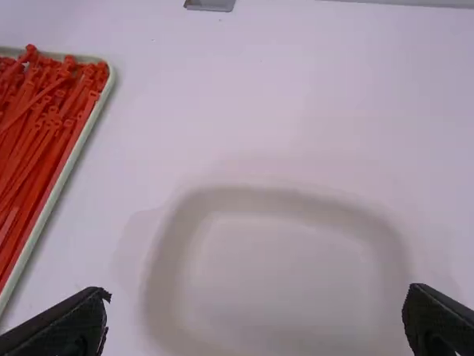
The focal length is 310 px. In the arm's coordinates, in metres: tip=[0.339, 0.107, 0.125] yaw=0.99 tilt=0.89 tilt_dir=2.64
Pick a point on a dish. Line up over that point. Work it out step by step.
Dish: pixel (270, 273)
Spot straight below the gripper: (276, 320)
Offset right in the picture ≈ -0.004 m
Offset up in the picture ≈ 0.036 m
Picture right, in the arm's axes = (cos(yaw), sin(yaw)) = (cos(0.99), sin(0.99)) = (0.549, 0.836)
Picture up, in the arm's axes = (-sin(yaw), cos(yaw)) = (-0.836, 0.549)
Move = offset right * picture right + offset up * picture up = -0.004 * (0.549, 0.836) + 0.036 * (-0.836, 0.549) = (-0.032, 0.016) m
Target = tip + move = (0.339, 0.107) + (-0.032, 0.016) = (0.307, 0.123) m
Distance to move = sqrt((-0.032)^2 + 0.016^2) = 0.036 m
Lined up already (within 0.02 m)? 0.036 >= 0.02, so no
